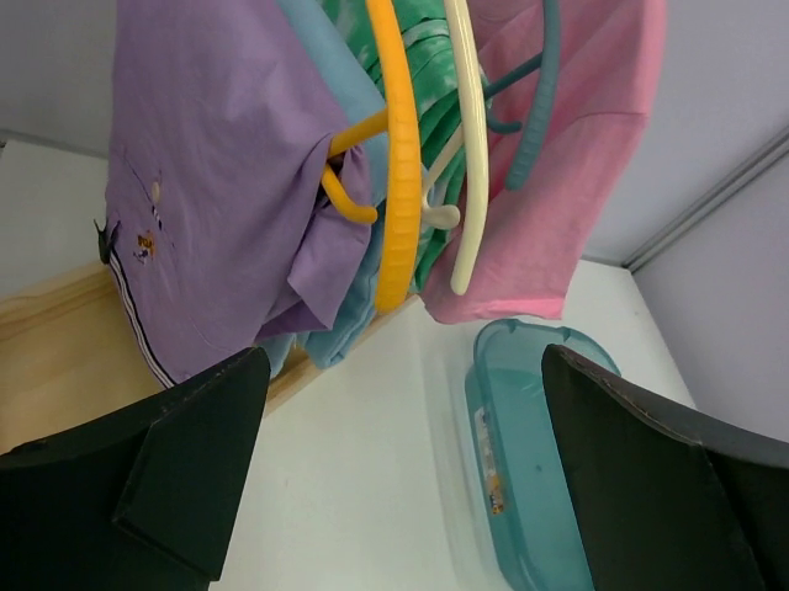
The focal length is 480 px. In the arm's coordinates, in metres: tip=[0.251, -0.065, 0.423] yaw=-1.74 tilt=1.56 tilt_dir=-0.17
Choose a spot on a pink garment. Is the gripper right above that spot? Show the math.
Pink garment: at (538, 227)
Going straight down, the gripper lands at: (226, 576)
Gap right in the image ≈ 0.124 m
Gap up in the image ≈ 0.171 m
Image right, in the arm's axes = (cos(yaw), sin(yaw)) = (cos(-1.74), sin(-1.74)) = (-0.168, -0.986)
Image up, in the arm's axes = (-sin(yaw), cos(yaw)) = (0.986, -0.168)
Move = gap right × image right + gap up × image up = 0.124 × (-0.168, -0.986) + 0.171 × (0.986, -0.168) = (0.148, -0.151) m
Target = tip + move = (0.251, -0.065) + (0.148, -0.151) = (0.399, -0.216) m
Distance to move = √(0.148² + (-0.151)²) = 0.211 m
Lined up (within 0.02 m)? 0.211 ≥ 0.02, so no
